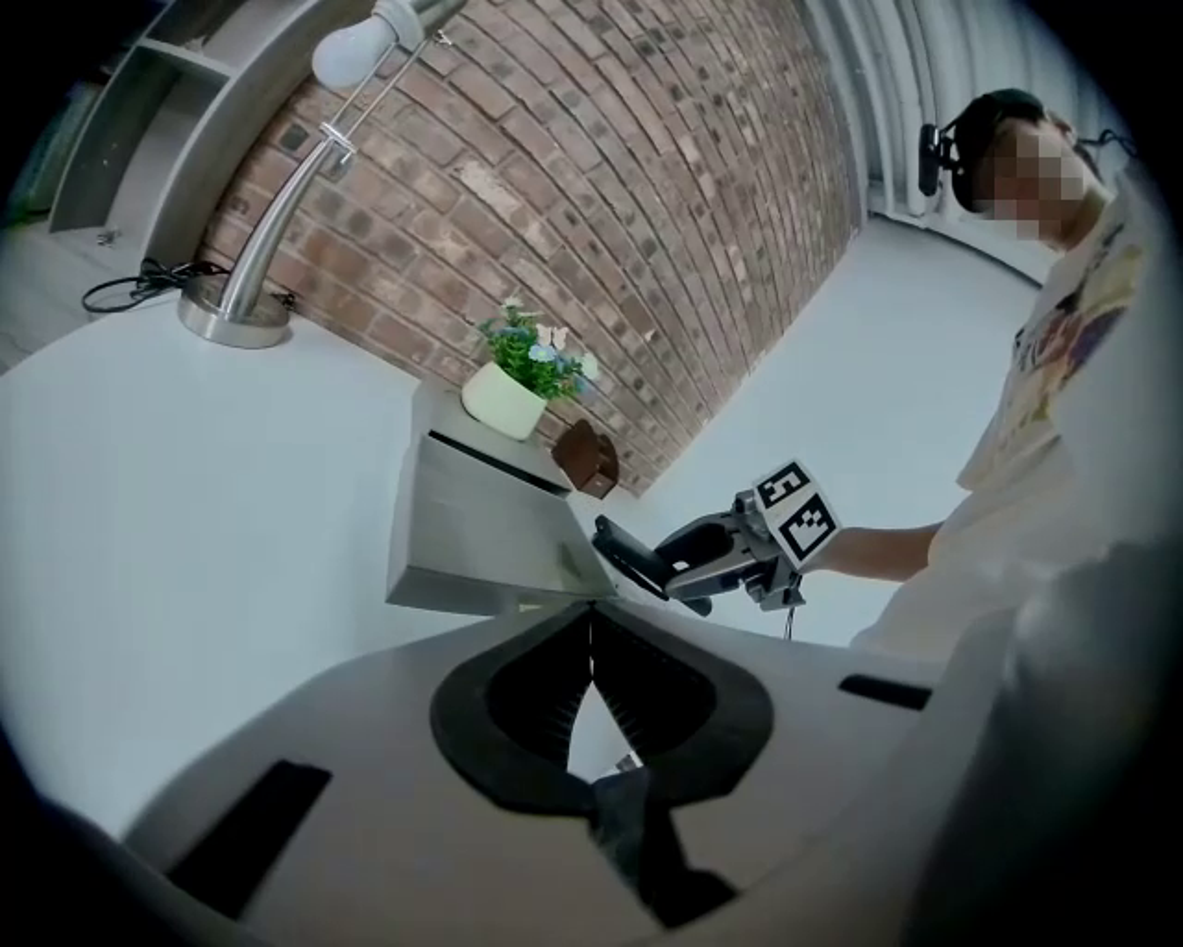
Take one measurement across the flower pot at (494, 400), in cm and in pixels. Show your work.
True span ~ 12.0 cm
Opposite edges: (470, 380), (534, 427)
Span in the image = sqrt((534 - 470)**2 + (427 - 380)**2) = 79 px
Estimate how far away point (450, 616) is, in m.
0.178
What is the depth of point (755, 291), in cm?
74.5
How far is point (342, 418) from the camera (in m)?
0.242
